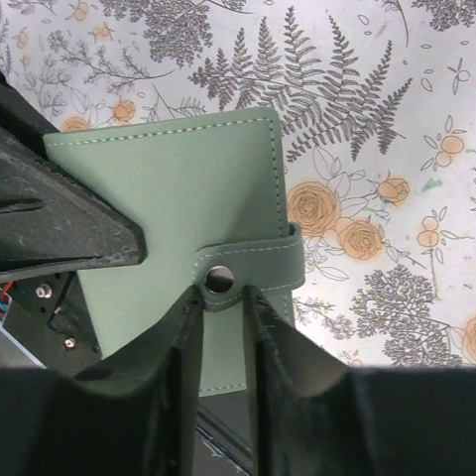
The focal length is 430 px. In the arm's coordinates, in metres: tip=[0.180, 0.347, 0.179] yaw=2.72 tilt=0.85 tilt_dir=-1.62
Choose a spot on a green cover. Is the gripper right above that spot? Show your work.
Green cover: pixel (187, 173)
Where the gripper would land: (222, 295)
Error right in the image: about -0.005 m
Error up in the image: about 0.042 m
Image right, in the arm's axes = (cos(yaw), sin(yaw)) = (cos(2.72), sin(2.72)) = (-0.912, 0.409)
Image up, in the arm's axes = (-sin(yaw), cos(yaw)) = (-0.409, -0.912)
Move = error right * image right + error up * image up = -0.005 * (-0.912, 0.409) + 0.042 * (-0.409, -0.912) = (-0.013, -0.040) m
New position = tip + move = (0.180, 0.347) + (-0.013, -0.040) = (0.167, 0.307) m
Length of the move = sqrt((-0.013)^2 + (-0.040)^2) = 0.042 m
Lined up (within 0.02 m)? 0.042 >= 0.02, so no
